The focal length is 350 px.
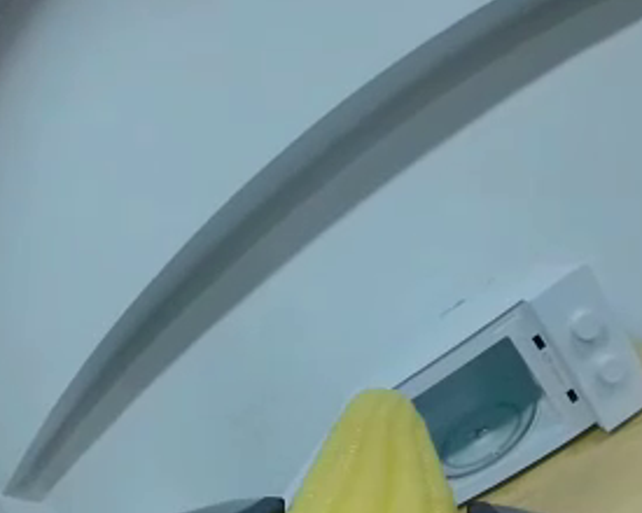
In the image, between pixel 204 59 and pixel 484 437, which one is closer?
pixel 484 437

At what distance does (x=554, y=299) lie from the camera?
0.41 meters

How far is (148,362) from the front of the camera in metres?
1.13

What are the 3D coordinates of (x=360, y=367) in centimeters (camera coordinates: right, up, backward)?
(10.1, -29.0, -89.1)

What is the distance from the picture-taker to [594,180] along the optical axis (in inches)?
28.52

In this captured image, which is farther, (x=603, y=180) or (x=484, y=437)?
(x=603, y=180)

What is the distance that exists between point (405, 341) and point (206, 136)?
27.74 inches

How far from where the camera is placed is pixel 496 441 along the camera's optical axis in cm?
51.5

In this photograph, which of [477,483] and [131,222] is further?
[131,222]

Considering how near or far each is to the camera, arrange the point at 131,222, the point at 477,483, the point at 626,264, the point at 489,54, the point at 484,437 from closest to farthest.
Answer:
the point at 477,483
the point at 484,437
the point at 626,264
the point at 489,54
the point at 131,222

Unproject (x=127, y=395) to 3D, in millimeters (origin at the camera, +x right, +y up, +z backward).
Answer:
(-727, -473, -1167)

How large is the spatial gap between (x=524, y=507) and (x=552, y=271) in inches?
14.90

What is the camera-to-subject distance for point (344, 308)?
912 mm

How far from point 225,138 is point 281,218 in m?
0.25

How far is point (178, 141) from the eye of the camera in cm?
89.1

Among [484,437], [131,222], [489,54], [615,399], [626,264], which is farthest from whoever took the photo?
[131,222]

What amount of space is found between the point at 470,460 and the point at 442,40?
2.885 ft

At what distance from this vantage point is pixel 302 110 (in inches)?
31.02

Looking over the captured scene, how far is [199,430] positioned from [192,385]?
6.18 inches

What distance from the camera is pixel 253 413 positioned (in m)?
0.99

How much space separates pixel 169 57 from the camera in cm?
91.8

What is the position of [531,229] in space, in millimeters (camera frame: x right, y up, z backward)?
(500, 84, -771)

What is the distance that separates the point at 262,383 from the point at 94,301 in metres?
0.56
